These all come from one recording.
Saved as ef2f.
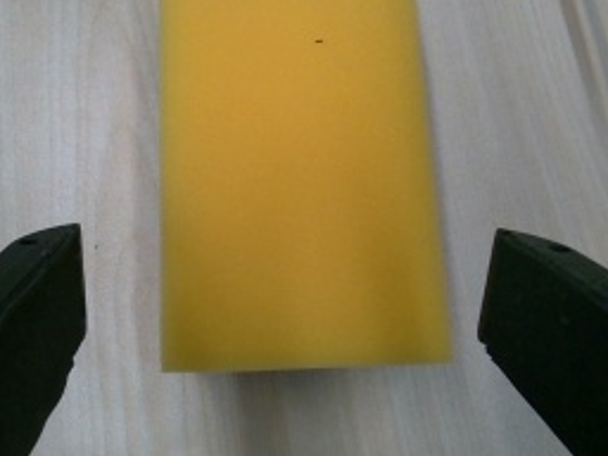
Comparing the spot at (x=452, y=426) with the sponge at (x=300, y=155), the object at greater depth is the spot at (x=452, y=426).
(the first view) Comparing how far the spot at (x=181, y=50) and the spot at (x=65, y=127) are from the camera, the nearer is the spot at (x=181, y=50).
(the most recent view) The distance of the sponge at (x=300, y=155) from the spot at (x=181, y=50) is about 0.04 metres.
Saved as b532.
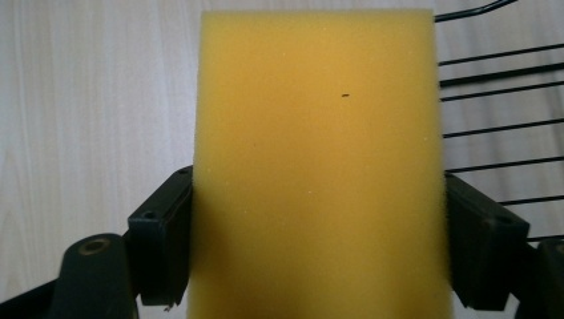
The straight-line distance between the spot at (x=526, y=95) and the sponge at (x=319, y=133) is 0.17 metres.
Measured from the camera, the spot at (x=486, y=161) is 0.17 metres away.
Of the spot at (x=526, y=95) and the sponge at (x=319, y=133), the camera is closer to the sponge at (x=319, y=133).
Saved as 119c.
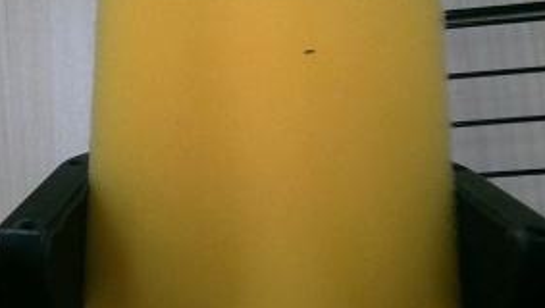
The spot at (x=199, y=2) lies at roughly 0.07 metres from the camera.
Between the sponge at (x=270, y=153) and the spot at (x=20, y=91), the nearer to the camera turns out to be the sponge at (x=270, y=153).
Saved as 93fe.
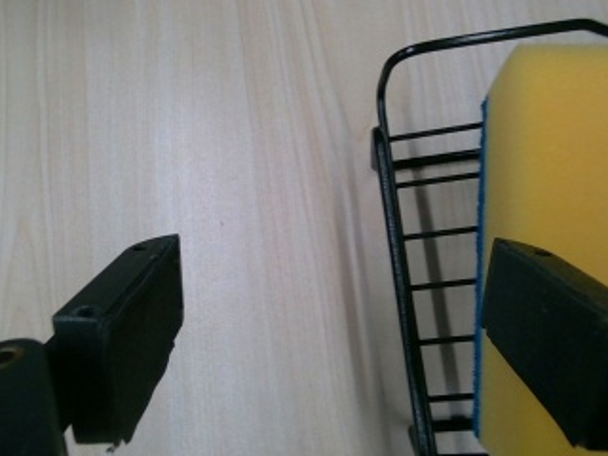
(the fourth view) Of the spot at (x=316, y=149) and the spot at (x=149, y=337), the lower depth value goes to the spot at (x=149, y=337).
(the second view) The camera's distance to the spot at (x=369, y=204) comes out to 0.07 metres.
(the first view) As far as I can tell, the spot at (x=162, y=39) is 0.13 metres from the camera.
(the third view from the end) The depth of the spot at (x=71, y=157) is 0.19 metres.
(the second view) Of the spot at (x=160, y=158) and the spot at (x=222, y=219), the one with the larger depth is the spot at (x=160, y=158).
